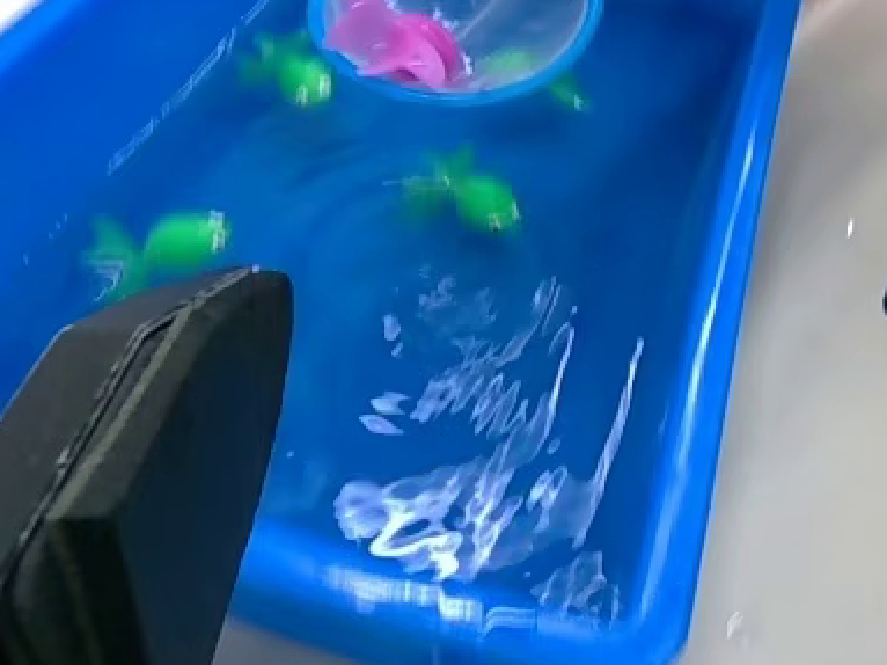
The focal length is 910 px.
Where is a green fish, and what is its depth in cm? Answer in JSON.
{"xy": [184, 239], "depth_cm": 24.6}
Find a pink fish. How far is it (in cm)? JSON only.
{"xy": [394, 42], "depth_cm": 25.5}
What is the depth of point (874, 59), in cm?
39.2
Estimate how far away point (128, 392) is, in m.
0.066
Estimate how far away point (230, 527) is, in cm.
7.9
